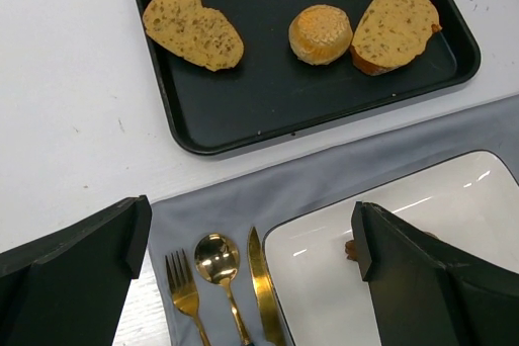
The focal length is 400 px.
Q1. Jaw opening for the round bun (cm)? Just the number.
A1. 7

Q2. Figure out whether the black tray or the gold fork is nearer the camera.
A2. gold fork

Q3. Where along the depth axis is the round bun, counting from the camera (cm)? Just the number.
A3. 41

